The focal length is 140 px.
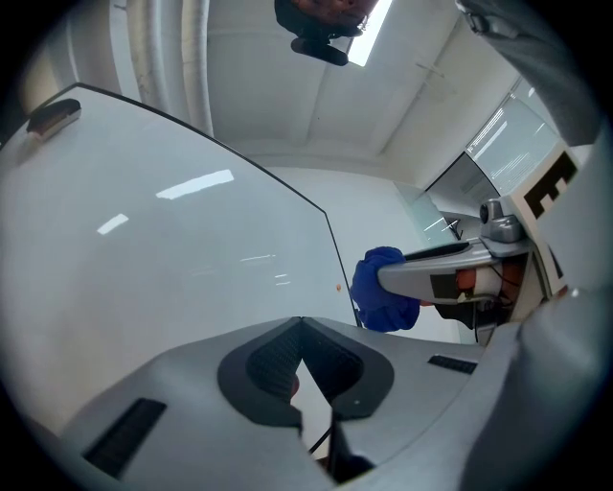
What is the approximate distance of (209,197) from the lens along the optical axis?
0.284 metres

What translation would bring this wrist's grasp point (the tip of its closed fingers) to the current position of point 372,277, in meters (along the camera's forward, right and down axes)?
(0.034, 0.061, -0.021)

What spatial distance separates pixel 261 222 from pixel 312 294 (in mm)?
275

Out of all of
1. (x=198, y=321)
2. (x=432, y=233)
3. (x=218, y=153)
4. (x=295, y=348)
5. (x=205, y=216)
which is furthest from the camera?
(x=432, y=233)

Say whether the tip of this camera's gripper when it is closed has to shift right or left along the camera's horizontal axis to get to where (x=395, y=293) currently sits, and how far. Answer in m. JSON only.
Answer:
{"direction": "right", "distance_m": 0.081}

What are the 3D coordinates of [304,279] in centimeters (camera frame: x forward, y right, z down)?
(44.5, -0.8, 10.3)

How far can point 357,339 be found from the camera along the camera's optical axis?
0.229 ft

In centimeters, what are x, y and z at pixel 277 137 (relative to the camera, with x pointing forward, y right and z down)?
(173.3, -41.1, -153.9)

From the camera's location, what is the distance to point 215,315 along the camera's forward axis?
0.682 feet

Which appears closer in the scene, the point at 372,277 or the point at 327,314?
the point at 372,277

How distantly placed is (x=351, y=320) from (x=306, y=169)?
58.23 inches

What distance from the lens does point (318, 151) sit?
190.3 cm

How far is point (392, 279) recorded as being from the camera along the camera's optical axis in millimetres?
120

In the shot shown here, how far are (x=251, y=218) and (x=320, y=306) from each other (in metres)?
0.346

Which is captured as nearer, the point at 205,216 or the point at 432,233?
the point at 205,216

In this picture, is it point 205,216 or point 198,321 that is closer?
point 198,321

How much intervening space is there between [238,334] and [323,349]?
2.03 inches

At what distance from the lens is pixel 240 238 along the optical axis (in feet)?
1.044

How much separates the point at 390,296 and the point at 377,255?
45 millimetres

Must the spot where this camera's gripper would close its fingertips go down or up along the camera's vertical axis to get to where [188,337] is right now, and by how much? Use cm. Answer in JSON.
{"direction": "down", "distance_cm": 8.2}

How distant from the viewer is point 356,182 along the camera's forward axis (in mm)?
1554

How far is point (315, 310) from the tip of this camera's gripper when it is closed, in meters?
0.350

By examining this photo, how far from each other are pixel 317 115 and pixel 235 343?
8.359ft

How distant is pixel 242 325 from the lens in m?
0.239

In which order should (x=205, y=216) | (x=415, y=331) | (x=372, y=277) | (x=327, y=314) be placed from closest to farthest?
(x=372, y=277), (x=205, y=216), (x=327, y=314), (x=415, y=331)

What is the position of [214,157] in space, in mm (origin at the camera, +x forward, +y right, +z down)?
(333, -264, -255)

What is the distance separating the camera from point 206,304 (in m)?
0.205
